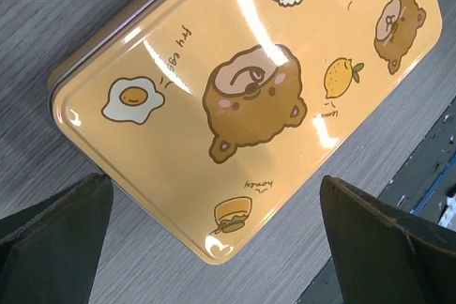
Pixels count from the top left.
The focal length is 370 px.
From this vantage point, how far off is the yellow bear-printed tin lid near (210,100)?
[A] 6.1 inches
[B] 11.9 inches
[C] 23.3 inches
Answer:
[A] 6.1 inches
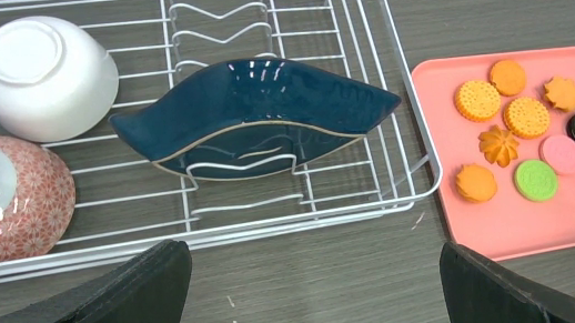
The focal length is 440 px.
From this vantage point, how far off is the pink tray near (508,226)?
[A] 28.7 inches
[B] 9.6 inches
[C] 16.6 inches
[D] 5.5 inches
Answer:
[C] 16.6 inches
